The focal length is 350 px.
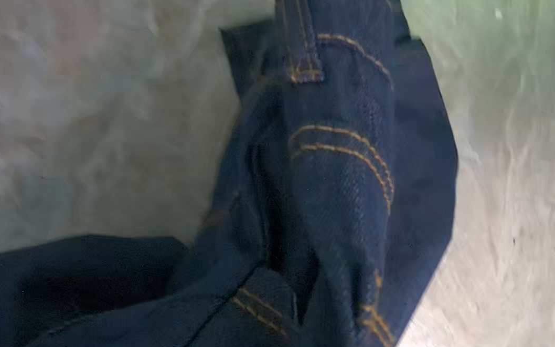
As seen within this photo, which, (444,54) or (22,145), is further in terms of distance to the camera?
(444,54)

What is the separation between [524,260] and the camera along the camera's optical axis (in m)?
0.327

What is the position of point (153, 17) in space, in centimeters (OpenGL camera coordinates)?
(-8.8, 10.4, -29.5)

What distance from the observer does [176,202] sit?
0.912ft

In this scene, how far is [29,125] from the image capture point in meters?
0.271

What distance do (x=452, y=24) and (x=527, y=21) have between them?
94mm

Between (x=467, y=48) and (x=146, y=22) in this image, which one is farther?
(x=467, y=48)

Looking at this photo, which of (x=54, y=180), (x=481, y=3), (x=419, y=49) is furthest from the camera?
(x=481, y=3)

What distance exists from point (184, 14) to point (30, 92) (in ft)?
0.383

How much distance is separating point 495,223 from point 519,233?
3.2 centimetres

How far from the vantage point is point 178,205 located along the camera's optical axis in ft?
0.911

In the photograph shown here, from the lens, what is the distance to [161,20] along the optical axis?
0.969 ft

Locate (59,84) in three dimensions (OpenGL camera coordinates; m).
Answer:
(-0.147, 0.054, -0.278)

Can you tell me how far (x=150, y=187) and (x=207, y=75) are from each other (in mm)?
91

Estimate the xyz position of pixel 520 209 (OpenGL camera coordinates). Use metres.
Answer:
(0.251, -0.034, -0.333)

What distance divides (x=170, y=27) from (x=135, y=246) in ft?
0.507

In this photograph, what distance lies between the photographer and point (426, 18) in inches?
13.25

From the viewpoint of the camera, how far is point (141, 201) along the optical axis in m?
0.274

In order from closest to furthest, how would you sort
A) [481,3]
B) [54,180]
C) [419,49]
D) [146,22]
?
[54,180] < [146,22] < [419,49] < [481,3]

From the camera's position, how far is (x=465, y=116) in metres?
0.333

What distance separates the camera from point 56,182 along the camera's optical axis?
0.880ft

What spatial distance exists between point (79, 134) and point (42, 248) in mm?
77
